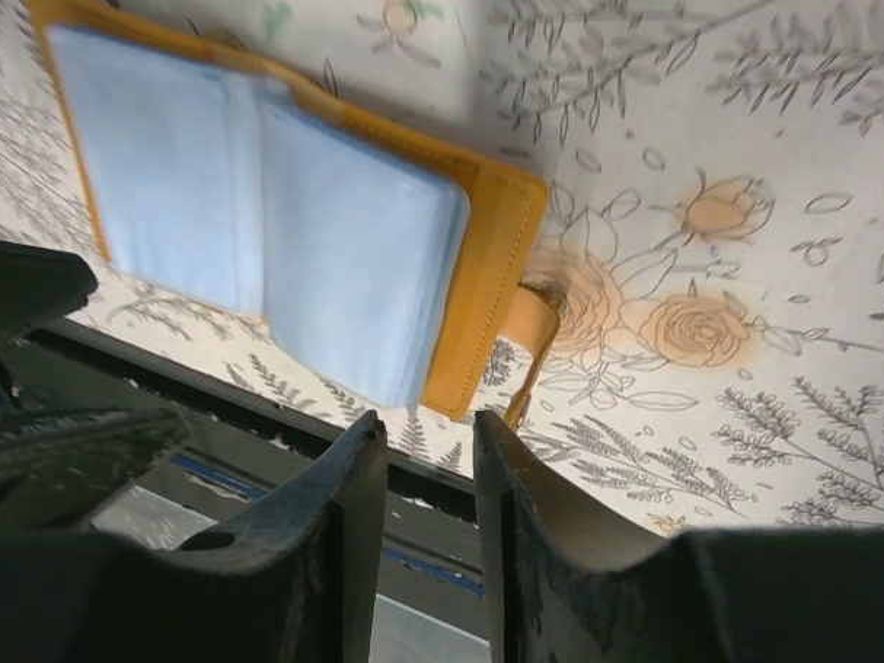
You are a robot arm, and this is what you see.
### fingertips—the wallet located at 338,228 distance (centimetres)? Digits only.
6.5

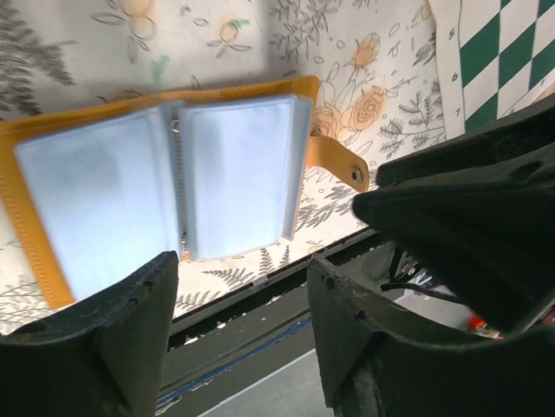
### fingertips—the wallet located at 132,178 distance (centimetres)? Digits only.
6.5

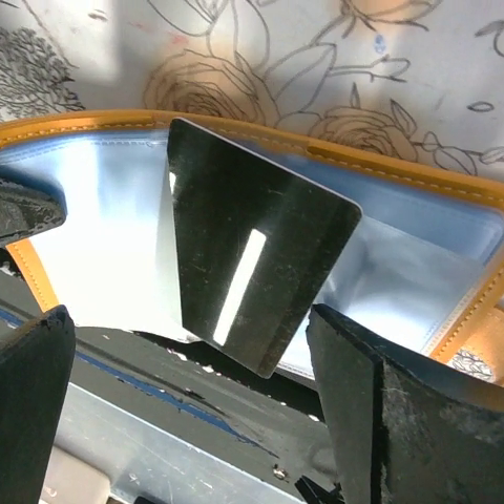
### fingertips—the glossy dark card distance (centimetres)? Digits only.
4.5

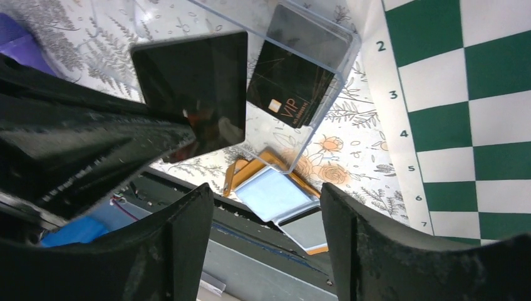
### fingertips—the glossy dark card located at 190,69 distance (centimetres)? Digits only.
7.2

